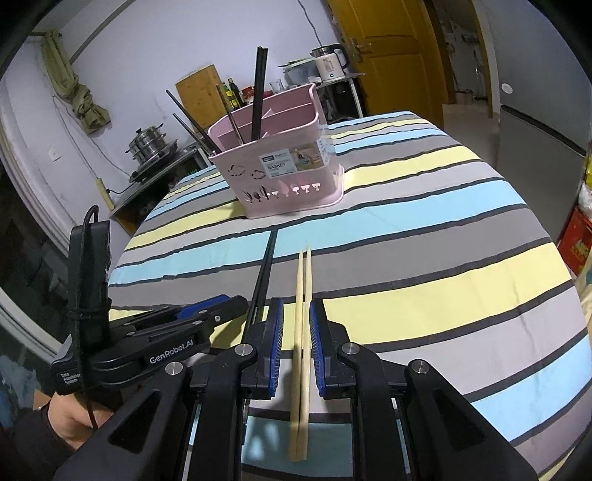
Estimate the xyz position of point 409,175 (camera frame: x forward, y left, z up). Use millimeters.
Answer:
(256, -149, 93)

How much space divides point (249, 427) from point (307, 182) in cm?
26.2

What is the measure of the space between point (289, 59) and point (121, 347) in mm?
1851

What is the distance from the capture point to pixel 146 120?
4.013 ft

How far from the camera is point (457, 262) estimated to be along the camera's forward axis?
0.159 meters

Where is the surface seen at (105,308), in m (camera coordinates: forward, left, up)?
(0.099, 0.115, -0.037)

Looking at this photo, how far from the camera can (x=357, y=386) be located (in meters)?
0.061

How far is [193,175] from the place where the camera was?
66.2 centimetres

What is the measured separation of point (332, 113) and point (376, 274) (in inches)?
66.07

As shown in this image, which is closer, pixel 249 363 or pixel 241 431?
pixel 241 431

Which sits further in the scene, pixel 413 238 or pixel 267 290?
pixel 267 290

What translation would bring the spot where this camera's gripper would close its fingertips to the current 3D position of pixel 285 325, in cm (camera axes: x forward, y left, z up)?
(5.9, 0.9, -3.0)

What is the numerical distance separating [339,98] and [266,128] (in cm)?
159.3

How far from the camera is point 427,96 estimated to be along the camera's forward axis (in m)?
1.332

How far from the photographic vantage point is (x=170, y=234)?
395 millimetres

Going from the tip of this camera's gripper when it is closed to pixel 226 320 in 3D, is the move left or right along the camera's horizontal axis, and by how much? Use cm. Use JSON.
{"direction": "left", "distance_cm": 5.8}

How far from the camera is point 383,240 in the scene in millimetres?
207

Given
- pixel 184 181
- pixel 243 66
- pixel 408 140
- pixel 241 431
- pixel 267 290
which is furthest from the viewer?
pixel 243 66

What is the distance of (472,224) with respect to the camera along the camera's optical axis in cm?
17.2

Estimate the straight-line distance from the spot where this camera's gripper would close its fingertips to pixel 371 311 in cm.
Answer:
7.2

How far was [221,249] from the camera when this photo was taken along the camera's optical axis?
29.5 centimetres

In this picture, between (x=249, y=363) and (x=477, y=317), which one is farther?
(x=477, y=317)

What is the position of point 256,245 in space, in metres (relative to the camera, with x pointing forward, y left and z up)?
(0.272, 0.045, 0.003)

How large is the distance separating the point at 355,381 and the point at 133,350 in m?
0.116

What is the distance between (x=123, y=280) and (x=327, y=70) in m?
1.396

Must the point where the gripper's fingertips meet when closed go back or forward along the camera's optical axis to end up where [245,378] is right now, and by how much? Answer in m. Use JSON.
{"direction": "back", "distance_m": 0.062}

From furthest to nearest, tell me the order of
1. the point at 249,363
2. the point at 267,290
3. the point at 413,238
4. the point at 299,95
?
the point at 299,95
the point at 267,290
the point at 413,238
the point at 249,363
